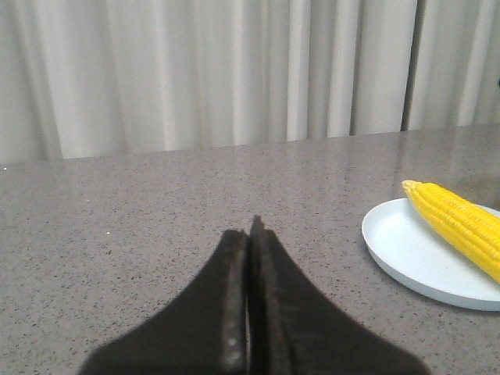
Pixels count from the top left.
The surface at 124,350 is 0.197 m above the tabletop.
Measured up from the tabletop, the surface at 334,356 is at 0.195 m.
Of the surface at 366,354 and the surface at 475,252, the surface at 366,354 is higher.
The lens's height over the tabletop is 0.244 m.
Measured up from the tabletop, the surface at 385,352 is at 0.194 m.
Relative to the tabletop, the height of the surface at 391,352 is 0.194 m.
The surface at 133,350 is 0.197 m above the tabletop.
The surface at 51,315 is 0.000 m above the tabletop.
